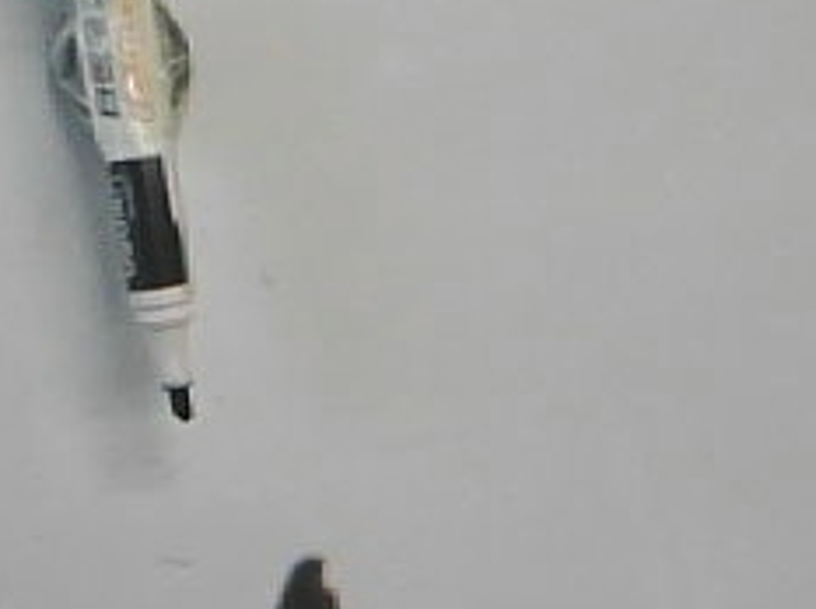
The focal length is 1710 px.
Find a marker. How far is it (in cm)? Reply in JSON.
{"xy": [120, 33], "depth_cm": 35.9}
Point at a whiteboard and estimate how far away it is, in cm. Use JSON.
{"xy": [793, 327], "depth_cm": 41.2}
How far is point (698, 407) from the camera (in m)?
0.413
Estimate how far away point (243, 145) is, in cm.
39.1
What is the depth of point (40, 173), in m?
0.386
